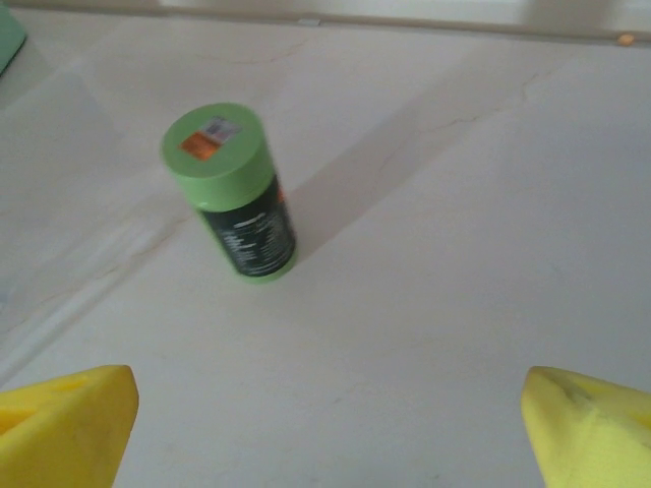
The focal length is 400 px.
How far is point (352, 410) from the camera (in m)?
0.217
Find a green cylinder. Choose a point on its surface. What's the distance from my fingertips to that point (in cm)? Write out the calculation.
Where the fingertips would meet: pixel (329, 386), depth ≈ 9.4 cm
Green cylinder: pixel (216, 149), depth ≈ 18.2 cm
Ahead = object depth - fingertip depth = 18.2 - 9.4 = 8.8 cm
Right of the fingertips ≈ -5.0 cm
Down from the fingertips ≈ -7.7 cm
Distance = sqrt(ahead^2 + right^2 + down^2) = sqrt(8.8^2 + (-5.0)^2 + (-7.7)^2) = 12.7 cm
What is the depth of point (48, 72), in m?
0.416
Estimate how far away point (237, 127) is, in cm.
18.8
